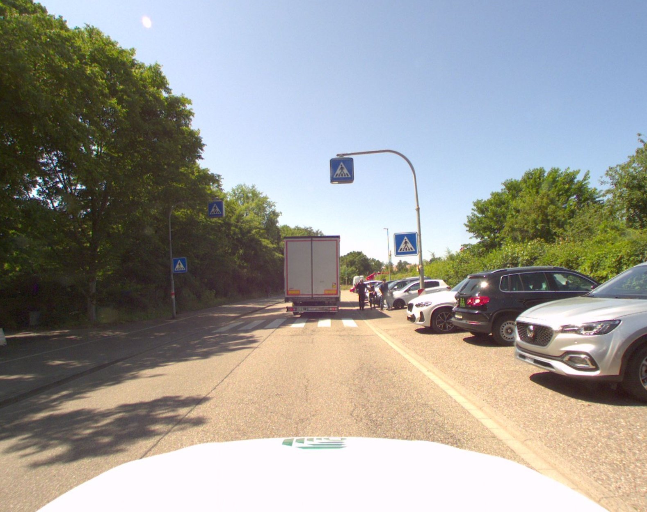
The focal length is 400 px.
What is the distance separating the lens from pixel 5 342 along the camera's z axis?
31.7 ft

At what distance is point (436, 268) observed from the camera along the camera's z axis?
31728 mm

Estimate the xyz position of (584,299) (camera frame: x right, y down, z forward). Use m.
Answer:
(3.62, 0.61, 5.64)

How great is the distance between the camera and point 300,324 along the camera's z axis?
50.7ft

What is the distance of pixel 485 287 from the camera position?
8.87 metres

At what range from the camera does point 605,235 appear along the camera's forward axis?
49.5 ft

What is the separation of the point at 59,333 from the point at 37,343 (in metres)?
3.83

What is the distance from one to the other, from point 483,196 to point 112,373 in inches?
1408

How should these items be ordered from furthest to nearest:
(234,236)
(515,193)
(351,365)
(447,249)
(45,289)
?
(234,236), (515,193), (447,249), (45,289), (351,365)

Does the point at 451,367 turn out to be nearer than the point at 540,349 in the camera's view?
No

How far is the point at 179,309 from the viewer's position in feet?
77.3

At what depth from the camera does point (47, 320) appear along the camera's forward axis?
56.9 feet

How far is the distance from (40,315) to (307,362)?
15962mm

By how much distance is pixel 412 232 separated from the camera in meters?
14.3

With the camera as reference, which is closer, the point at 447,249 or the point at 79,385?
the point at 79,385

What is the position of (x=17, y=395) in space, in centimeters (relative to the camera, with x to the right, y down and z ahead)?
(-488, 220, 602)

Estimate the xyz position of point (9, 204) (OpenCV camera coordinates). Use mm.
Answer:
(-9060, -1453, 11278)

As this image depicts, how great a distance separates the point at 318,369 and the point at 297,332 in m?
5.71

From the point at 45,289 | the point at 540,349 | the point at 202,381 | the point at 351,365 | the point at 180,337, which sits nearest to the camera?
the point at 540,349

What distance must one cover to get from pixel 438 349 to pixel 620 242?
7692 mm

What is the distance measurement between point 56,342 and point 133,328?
3.98 metres

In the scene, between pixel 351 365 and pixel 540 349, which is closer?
pixel 540 349

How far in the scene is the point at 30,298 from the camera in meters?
20.9
